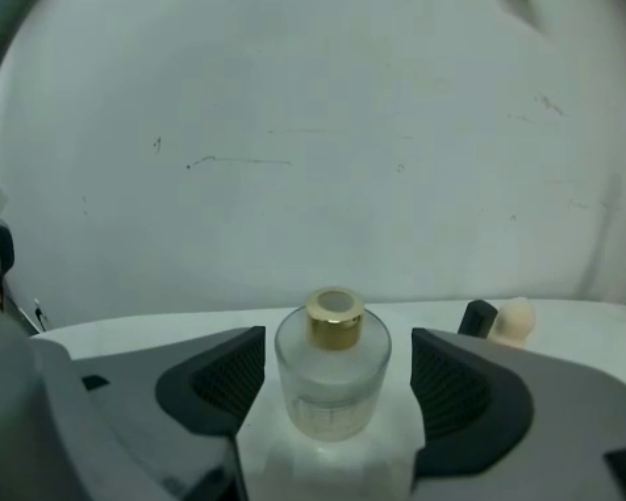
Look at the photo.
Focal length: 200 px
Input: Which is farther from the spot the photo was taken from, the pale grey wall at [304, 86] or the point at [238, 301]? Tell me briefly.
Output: The point at [238, 301] lies farther out.
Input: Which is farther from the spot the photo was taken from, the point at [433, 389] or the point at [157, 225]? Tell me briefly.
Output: The point at [157, 225] lies farther out.
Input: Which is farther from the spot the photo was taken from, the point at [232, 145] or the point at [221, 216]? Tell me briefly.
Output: The point at [221, 216] lies farther out.
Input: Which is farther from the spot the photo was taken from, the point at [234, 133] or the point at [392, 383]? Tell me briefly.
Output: The point at [234, 133] lies farther out.
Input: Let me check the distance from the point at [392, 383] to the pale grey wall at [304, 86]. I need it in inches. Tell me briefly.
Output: Just about 13.0 in.
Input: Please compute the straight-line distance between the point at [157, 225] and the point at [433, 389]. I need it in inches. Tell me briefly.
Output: ~13.9 in
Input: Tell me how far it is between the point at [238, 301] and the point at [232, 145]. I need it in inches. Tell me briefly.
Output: Somewhere around 8.3 in.
